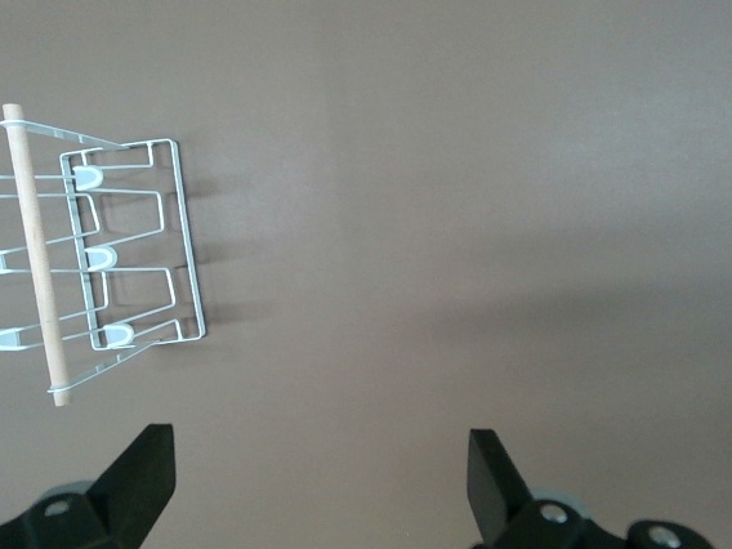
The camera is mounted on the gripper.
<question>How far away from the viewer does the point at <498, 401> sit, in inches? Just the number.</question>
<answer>22.5</answer>
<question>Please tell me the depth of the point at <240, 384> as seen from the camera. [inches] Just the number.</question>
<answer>22.8</answer>
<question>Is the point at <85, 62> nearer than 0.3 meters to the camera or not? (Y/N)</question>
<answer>N</answer>
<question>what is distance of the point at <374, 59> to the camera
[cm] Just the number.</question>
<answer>53.2</answer>
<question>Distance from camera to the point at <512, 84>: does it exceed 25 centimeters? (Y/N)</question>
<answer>Y</answer>
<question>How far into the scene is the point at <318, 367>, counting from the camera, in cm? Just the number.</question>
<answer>57.4</answer>
